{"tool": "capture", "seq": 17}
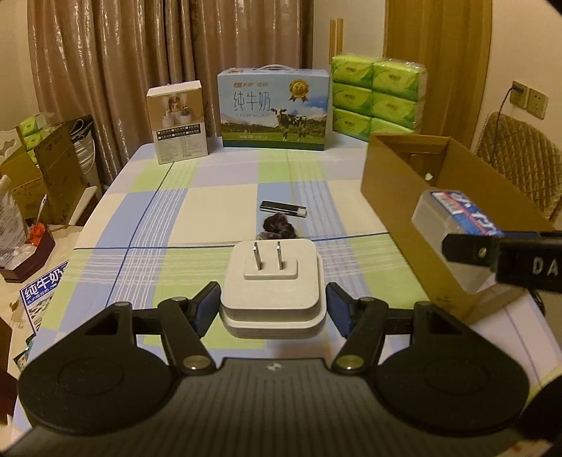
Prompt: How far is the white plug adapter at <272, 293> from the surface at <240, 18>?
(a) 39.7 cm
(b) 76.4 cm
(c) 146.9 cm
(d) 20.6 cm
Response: c

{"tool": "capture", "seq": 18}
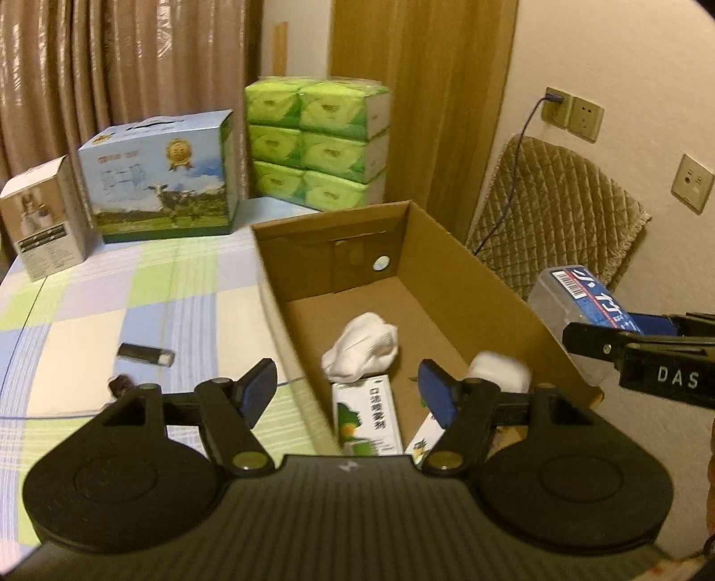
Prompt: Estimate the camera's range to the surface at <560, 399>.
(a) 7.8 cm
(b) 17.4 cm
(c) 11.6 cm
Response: a

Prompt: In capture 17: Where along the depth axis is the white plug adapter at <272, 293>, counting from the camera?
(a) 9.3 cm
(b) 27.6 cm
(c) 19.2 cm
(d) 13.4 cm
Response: d

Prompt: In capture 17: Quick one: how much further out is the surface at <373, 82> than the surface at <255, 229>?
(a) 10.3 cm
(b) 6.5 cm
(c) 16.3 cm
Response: c

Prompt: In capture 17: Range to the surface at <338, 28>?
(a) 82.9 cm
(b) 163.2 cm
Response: a

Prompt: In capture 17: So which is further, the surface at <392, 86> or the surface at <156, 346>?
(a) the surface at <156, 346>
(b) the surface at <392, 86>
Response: b

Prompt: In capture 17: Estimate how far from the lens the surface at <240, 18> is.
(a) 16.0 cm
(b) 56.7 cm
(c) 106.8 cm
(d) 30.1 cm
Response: c

